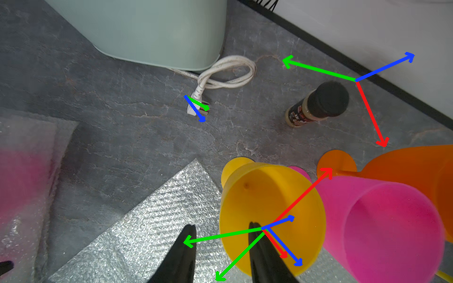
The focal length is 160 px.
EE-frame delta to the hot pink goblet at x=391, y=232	right 166 mm, down 57 mm and forward 41 mm
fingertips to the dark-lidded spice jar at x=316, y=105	178 mm
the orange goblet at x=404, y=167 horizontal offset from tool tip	right 191 mm
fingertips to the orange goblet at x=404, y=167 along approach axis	77 mm
